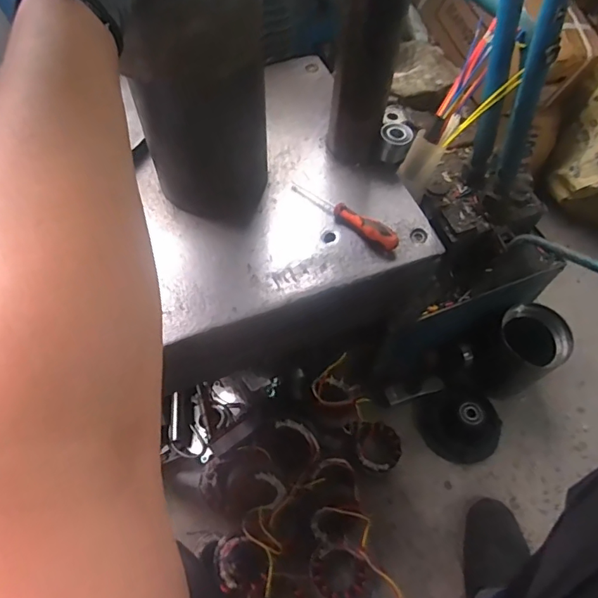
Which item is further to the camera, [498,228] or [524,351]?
[524,351]

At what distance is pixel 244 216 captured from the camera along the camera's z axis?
0.576 metres

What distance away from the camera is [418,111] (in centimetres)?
76.4

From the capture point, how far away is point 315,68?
696 mm

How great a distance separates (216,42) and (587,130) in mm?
978

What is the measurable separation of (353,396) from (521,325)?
0.328 m

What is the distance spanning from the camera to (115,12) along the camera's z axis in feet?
0.952

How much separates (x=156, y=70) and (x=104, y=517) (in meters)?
0.356

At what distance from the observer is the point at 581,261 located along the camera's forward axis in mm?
546

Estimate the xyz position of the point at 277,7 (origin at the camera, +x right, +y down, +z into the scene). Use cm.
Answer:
(-3.6, -47.8, 79.1)

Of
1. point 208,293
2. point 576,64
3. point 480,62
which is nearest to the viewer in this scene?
point 208,293

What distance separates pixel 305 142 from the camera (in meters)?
0.630

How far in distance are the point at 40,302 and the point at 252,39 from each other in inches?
13.71

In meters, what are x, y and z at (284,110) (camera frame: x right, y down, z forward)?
(-0.021, -0.256, 0.655)

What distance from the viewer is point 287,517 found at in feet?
2.531

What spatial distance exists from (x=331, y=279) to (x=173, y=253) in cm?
17.9

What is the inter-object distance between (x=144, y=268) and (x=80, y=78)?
102 mm

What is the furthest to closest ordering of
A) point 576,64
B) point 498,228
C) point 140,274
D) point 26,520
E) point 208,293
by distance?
point 576,64, point 498,228, point 208,293, point 140,274, point 26,520

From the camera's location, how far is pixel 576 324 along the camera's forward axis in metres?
1.032

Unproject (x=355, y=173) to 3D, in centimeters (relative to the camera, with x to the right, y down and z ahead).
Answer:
(7.2, -16.0, 61.1)

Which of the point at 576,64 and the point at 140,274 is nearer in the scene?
the point at 140,274

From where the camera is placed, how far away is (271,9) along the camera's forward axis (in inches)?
30.83

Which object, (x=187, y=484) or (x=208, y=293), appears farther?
(x=187, y=484)
